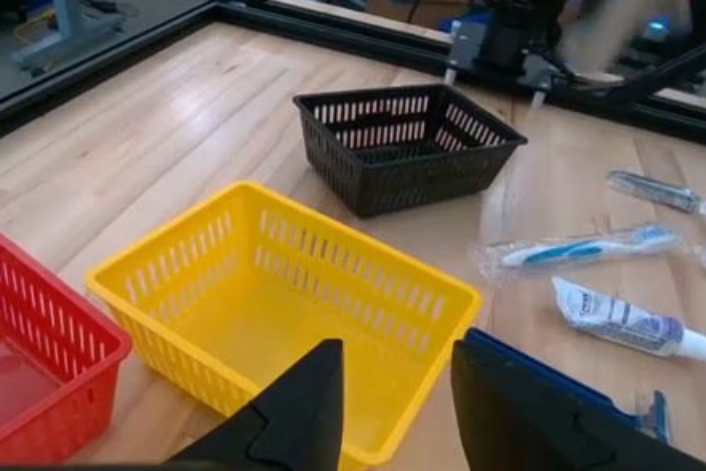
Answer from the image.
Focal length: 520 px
Q1. Does the black bin at (433, 161) stretch wider than 20 inches?
A1. nope

Q2. Estimate how far from the lens the yellow bin at (255, 279) is. I need it in inches.
A2. 12.5 inches

Q3. distance camera the toothbrush at (653, 237)
I need it in inches.
A3. 15.9 inches

